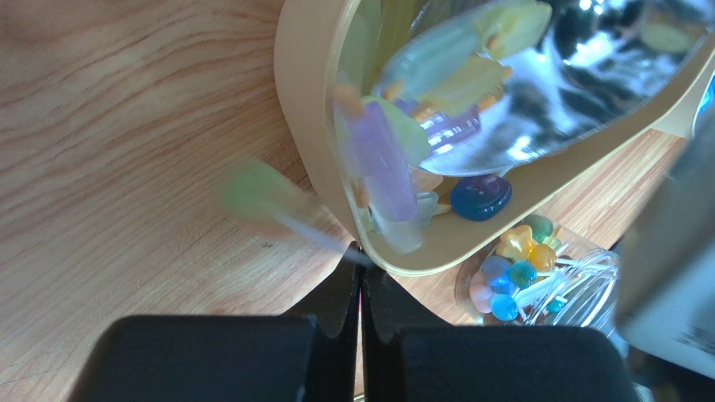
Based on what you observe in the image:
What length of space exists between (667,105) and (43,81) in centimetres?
22.6

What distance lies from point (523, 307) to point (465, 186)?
10.5 cm

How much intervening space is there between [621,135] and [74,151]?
0.651 ft

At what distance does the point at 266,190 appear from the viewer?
0.13 meters

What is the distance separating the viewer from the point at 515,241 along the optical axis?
0.21 metres

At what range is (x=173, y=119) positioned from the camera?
101 millimetres

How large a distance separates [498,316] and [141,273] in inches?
6.99

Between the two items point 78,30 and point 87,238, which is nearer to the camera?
point 78,30

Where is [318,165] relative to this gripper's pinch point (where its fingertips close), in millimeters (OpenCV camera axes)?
(-12, -30, -42)

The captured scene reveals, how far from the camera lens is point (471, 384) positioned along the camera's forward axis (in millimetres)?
30

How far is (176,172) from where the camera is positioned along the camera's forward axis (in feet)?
0.35

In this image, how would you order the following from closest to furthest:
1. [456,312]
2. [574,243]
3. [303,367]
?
[303,367] → [574,243] → [456,312]

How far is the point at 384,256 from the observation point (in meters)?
0.12

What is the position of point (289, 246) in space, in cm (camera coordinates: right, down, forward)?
(-2.9, 1.7, 14.4)

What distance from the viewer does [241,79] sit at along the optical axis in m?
0.10

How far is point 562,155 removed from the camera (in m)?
0.15

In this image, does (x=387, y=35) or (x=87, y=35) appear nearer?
(x=87, y=35)

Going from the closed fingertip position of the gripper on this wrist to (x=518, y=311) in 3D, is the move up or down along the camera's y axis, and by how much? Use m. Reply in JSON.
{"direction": "down", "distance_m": 0.043}

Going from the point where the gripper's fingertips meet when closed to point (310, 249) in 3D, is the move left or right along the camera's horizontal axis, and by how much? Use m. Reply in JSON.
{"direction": "left", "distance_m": 0.021}

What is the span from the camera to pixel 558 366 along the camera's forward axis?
0.03 m

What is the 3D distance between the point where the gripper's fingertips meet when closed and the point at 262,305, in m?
0.05

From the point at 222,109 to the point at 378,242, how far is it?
63 millimetres

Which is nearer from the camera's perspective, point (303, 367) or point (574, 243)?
point (303, 367)

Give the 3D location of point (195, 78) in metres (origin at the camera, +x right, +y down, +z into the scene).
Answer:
(-0.046, -0.035, 0.099)

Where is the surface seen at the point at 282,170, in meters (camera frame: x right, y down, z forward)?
(-0.028, -0.012, 0.126)

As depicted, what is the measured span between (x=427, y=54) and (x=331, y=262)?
0.308 feet

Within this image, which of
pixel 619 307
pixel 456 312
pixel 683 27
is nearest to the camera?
pixel 619 307
